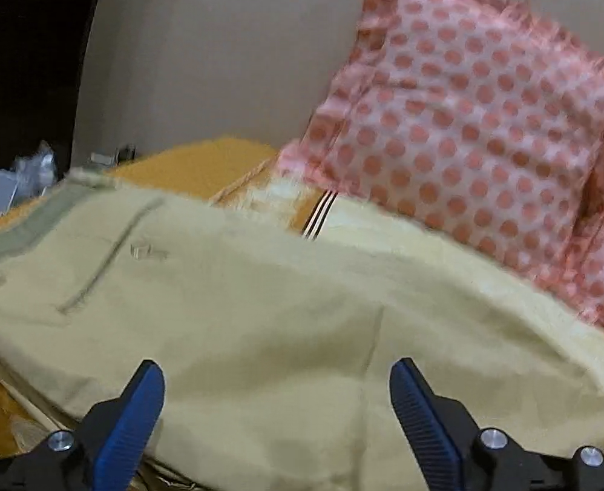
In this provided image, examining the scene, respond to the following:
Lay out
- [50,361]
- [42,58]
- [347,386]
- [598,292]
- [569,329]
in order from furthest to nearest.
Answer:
[42,58], [598,292], [569,329], [347,386], [50,361]

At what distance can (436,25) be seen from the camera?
1.536ft

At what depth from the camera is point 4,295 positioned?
141 millimetres

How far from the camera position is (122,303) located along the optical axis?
0.174 meters

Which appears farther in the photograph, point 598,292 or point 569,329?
point 598,292

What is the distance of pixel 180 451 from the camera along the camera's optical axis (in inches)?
4.65

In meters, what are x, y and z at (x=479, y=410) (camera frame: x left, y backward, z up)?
(-0.123, -0.214, -0.109)

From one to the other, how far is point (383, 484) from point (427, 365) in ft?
0.345

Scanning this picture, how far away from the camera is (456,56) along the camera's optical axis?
0.466m

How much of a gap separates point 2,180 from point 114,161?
0.267 metres

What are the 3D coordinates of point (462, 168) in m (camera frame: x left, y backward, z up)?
(-0.226, -0.482, 0.111)

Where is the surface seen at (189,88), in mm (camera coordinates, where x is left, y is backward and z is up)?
(216, -669, 316)

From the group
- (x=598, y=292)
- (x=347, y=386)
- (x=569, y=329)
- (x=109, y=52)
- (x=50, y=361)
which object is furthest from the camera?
(x=109, y=52)

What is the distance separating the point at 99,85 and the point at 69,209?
2.146 feet

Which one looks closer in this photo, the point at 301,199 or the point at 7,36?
the point at 301,199

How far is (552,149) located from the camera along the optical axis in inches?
18.18

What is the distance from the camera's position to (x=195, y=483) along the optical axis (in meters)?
0.110

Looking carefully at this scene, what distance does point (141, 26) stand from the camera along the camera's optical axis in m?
0.637

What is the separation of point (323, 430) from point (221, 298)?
9.0 centimetres

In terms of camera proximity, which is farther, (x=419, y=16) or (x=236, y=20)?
(x=236, y=20)

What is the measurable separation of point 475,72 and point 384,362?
1.495 ft

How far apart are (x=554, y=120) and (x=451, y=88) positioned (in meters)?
0.179

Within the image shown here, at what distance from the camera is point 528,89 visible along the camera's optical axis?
454mm
